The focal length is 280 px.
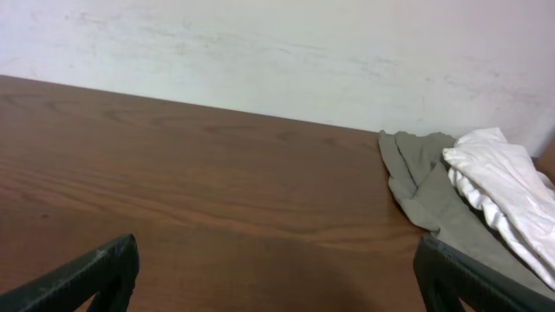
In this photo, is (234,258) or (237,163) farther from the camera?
(237,163)

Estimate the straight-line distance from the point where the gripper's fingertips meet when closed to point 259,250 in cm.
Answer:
22.3

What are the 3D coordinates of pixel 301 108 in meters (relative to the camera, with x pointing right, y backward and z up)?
(0.055, -0.588, 0.096)

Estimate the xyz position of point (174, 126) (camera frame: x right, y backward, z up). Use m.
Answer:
(-0.184, -0.517, 0.053)

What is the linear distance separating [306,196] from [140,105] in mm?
398

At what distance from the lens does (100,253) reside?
78 mm

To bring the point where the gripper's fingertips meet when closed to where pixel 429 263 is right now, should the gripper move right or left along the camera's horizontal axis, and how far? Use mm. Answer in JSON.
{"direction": "right", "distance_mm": 47}

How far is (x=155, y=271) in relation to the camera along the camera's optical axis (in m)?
0.267

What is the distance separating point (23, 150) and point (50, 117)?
4.33 inches

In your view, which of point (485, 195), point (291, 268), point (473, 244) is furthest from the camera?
point (485, 195)

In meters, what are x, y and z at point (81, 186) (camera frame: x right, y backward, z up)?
(-0.241, -0.348, -0.040)

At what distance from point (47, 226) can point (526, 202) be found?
0.587 metres

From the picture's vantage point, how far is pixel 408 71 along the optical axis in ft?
1.758

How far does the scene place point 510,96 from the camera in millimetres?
551

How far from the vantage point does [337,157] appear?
0.502 m

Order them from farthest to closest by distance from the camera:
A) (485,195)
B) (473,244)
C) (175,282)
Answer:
1. (485,195)
2. (473,244)
3. (175,282)

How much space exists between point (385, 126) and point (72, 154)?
0.566 m

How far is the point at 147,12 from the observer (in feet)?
1.693

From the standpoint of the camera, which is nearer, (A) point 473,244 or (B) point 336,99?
(A) point 473,244

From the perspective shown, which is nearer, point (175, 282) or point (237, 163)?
point (175, 282)

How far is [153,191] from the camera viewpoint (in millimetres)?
361

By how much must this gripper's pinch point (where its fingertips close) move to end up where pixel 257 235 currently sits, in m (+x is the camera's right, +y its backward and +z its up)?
(-0.019, -0.228, -0.057)

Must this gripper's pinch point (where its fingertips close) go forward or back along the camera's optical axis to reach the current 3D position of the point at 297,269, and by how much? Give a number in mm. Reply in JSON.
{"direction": "forward", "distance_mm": 197}

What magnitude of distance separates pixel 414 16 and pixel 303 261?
1.494 feet

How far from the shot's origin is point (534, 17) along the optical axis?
19.01 inches

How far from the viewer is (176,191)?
36.5 centimetres

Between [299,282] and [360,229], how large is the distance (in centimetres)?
11.7
